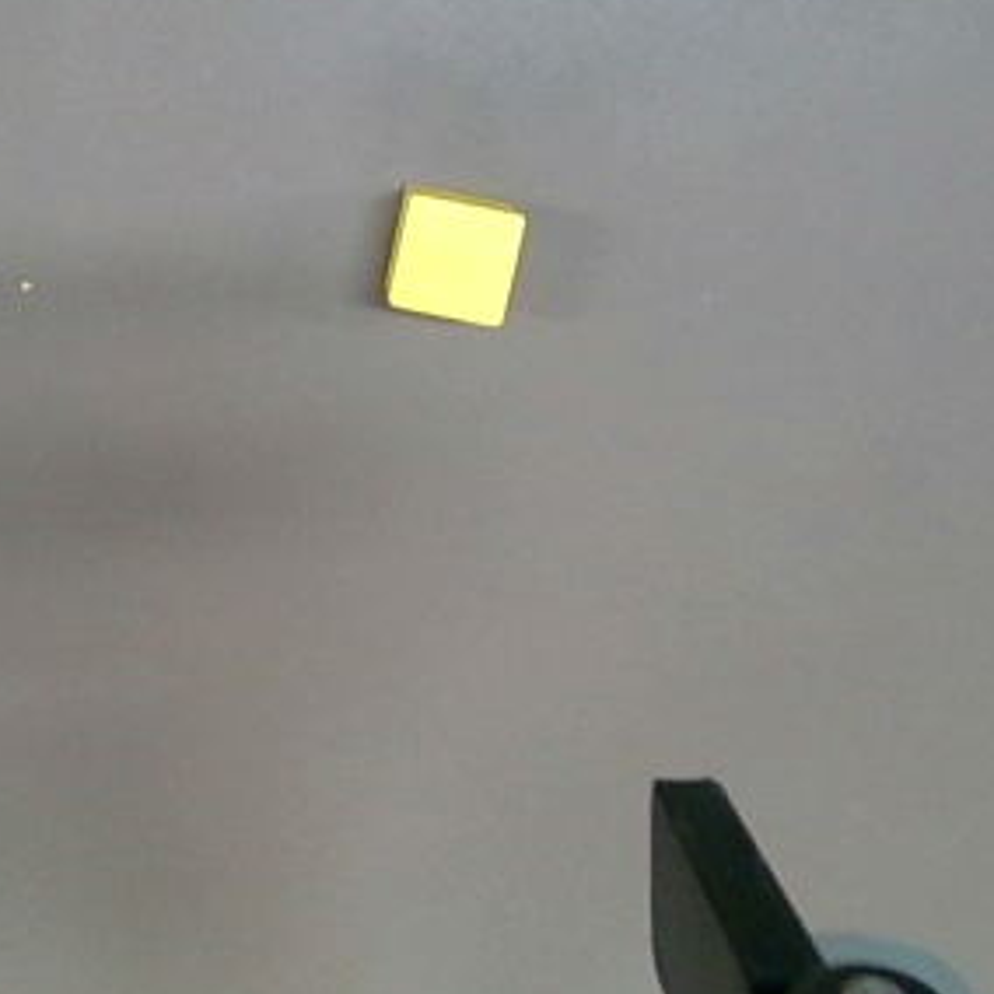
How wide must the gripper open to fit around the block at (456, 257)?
Approximately 5.6 cm
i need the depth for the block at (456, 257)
Approximately 57.0 cm
